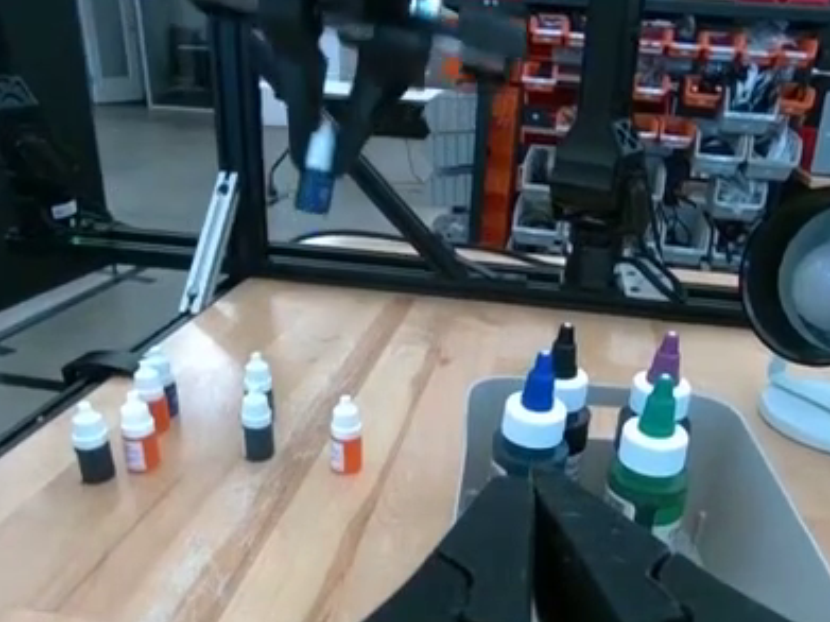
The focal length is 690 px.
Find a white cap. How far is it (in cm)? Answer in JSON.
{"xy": [88, 423], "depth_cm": 38.3}
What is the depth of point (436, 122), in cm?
259.2
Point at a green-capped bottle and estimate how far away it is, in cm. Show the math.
Position in the image: (650, 480)
Endpoints: (618, 450), (685, 463)
Apparent size = √((685 - 618)² + (463 - 450)²) = 68 px
True size ≈ 2.8 cm
Depth = focal length · true size / apparent size = 690 · 2.8 / 68 = 28.4 cm
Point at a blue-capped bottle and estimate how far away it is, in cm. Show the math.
Position in the image: (527, 442)
Endpoints: (504, 415), (565, 415)
Apparent size = 565 - 504 = 61 px
True size ≈ 2.7 cm
Depth = focal length · true size / apparent size = 690 · 2.7 / 61 = 30.5 cm
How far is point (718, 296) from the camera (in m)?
0.699
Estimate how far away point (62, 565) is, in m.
0.337
